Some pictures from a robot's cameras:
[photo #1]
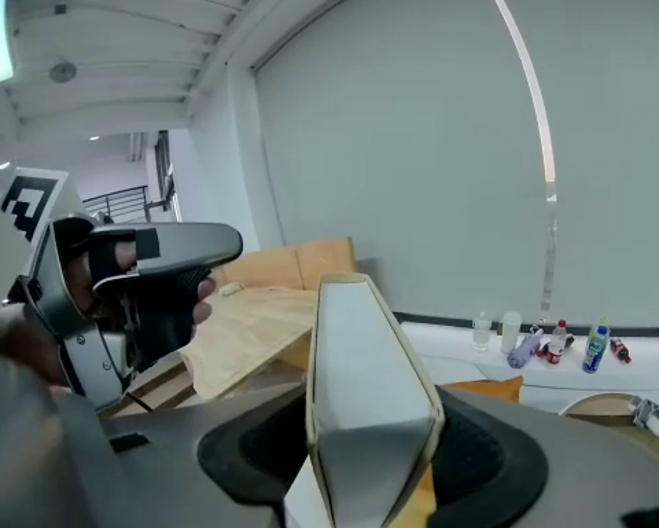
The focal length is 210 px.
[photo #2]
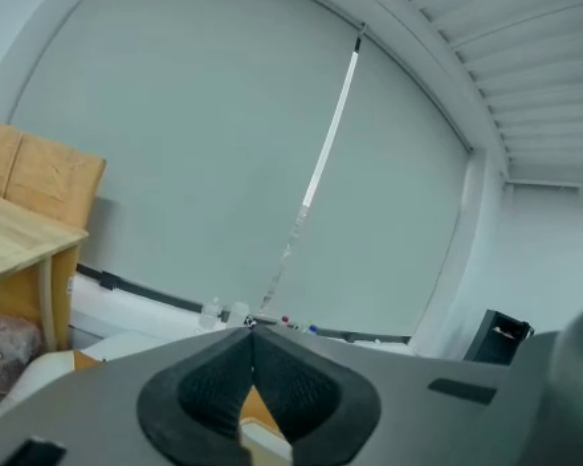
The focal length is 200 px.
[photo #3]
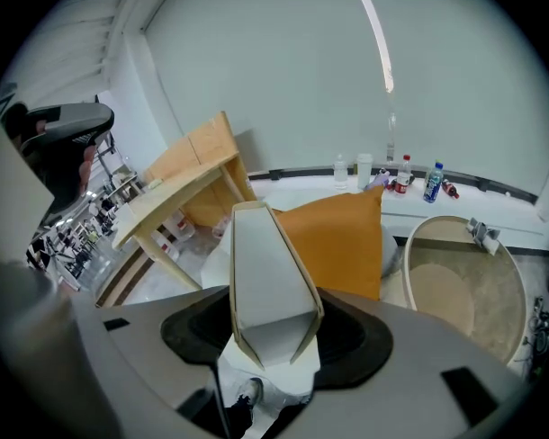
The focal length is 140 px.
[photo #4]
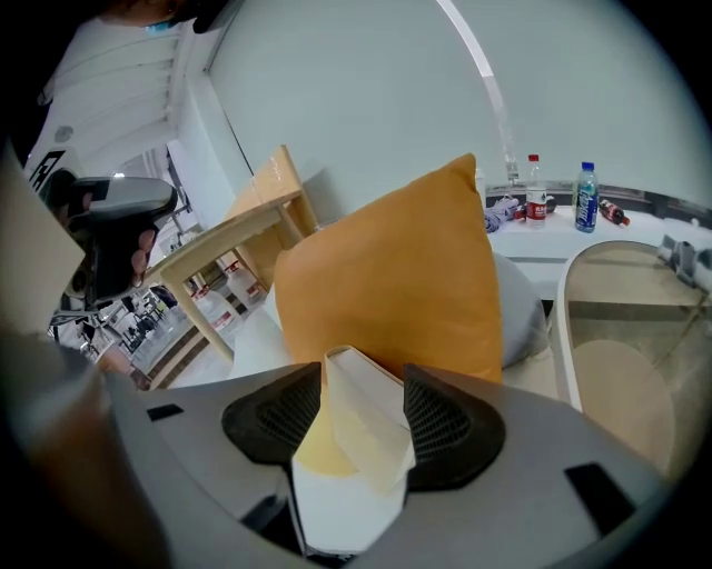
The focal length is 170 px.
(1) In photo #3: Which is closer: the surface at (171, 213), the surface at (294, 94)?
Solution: The surface at (171, 213).
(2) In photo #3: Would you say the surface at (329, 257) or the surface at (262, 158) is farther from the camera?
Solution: The surface at (262, 158).
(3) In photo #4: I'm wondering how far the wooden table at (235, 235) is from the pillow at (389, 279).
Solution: 26.8 inches.
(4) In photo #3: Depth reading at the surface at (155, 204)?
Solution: 17.1 inches.
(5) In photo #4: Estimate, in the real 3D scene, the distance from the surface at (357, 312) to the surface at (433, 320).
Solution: 3.9 inches.
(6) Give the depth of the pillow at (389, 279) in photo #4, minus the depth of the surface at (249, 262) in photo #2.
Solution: -31.4 inches.
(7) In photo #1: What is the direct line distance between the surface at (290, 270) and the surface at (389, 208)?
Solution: 28.2 inches.
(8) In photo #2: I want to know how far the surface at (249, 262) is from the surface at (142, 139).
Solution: 31.1 inches.
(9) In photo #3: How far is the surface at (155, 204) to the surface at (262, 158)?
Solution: 31.7 inches.
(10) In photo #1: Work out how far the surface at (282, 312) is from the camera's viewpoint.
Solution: 37.3 inches.
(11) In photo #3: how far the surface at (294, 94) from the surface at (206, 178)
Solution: 27.5 inches.
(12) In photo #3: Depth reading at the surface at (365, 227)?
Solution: 12.1 inches.
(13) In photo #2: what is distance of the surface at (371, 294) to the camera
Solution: 56.6 inches.
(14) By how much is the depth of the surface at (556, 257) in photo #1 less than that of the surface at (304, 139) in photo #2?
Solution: 18.1 inches.
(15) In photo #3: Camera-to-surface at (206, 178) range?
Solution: 26.8 inches.
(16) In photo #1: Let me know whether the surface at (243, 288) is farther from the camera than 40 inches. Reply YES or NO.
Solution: YES.
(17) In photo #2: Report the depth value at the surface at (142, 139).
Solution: 26.8 inches.
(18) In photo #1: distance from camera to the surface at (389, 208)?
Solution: 41.3 inches.
